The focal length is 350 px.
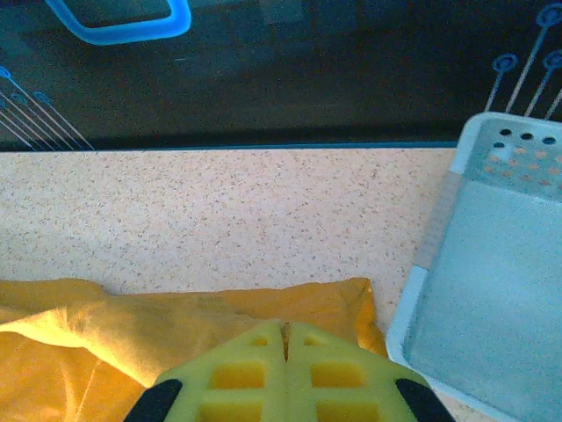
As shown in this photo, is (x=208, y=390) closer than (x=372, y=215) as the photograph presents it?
Yes

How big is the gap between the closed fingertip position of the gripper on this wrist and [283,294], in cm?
22.8

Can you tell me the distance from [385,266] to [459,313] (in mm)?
70

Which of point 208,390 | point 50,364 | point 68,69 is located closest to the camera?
point 208,390

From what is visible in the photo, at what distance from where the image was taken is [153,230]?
389 mm

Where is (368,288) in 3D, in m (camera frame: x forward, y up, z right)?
(0.303, -0.065, 0.076)

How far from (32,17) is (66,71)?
61mm

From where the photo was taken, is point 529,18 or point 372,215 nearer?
point 529,18

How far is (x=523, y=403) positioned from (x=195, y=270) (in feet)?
0.963

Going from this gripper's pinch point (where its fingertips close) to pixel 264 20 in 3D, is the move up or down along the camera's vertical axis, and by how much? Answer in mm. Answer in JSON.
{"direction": "up", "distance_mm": 198}

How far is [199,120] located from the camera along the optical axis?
1.356ft

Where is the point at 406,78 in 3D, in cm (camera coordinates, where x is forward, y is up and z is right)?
(31.5, 12.5, 11.4)

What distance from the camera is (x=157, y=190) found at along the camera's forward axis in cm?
41.6

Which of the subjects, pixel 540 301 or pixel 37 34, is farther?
pixel 37 34

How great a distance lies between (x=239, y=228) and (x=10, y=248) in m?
0.301

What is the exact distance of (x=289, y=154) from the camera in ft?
1.305

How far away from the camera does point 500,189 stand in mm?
318

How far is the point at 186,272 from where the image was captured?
35.3 centimetres

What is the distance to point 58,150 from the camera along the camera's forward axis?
516mm

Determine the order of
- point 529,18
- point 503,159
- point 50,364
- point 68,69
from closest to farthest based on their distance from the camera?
point 529,18, point 503,159, point 50,364, point 68,69

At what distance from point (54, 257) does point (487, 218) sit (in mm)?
467

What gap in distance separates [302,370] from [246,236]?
11.60 inches

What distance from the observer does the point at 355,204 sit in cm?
34.8

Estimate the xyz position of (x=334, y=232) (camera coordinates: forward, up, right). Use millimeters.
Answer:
(339, -18, 51)

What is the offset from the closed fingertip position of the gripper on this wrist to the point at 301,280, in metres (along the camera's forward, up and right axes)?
(0.230, -0.027, 0.017)

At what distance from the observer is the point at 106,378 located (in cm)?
30.1

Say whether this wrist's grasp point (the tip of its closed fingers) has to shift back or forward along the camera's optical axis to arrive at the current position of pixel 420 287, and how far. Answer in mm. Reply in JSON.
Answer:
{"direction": "forward", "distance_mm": 124}
